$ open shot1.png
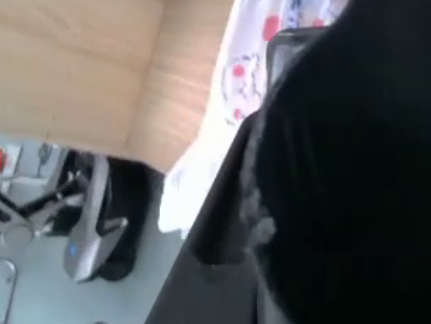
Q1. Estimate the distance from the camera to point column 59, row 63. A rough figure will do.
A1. 0.67 meters

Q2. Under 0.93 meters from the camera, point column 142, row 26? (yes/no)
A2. yes

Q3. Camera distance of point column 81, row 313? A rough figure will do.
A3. 2.04 meters

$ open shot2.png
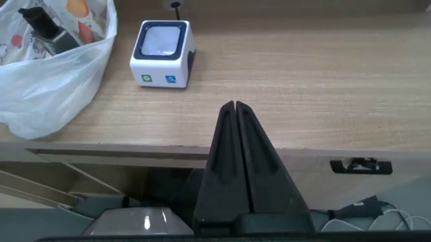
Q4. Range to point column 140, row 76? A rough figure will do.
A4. 0.38 meters

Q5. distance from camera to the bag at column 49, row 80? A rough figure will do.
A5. 0.35 meters

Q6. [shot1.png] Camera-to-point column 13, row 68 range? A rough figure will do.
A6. 0.64 meters

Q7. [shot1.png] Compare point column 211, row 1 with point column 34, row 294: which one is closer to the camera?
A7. point column 211, row 1

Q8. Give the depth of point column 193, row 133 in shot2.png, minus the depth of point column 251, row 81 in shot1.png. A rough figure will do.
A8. -0.10 meters

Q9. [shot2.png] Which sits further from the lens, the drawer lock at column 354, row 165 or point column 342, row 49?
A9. point column 342, row 49

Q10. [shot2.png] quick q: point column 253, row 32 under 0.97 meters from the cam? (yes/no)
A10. yes

